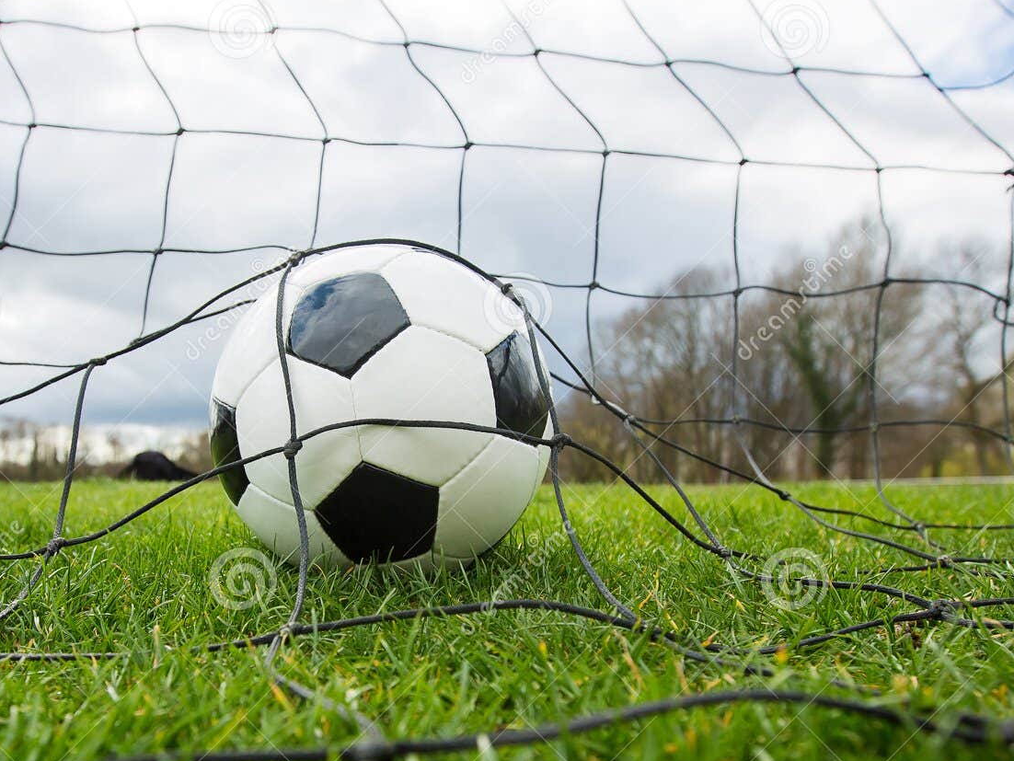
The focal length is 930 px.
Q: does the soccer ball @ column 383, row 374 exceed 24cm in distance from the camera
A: yep
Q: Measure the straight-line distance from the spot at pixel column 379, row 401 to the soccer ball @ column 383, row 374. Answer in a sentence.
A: Measured point to point, the spot at pixel column 379, row 401 and the soccer ball @ column 383, row 374 are 1.8cm apart.
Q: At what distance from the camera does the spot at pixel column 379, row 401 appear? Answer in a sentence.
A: The range from the camera to the spot at pixel column 379, row 401 is 58.7cm.
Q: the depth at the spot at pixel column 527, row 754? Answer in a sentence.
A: The estimated depth of the spot at pixel column 527, row 754 from the camera is 39.1cm.
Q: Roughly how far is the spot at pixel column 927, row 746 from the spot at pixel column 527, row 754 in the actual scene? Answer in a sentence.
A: The distance of the spot at pixel column 927, row 746 from the spot at pixel column 527, row 754 is about 16.6cm.
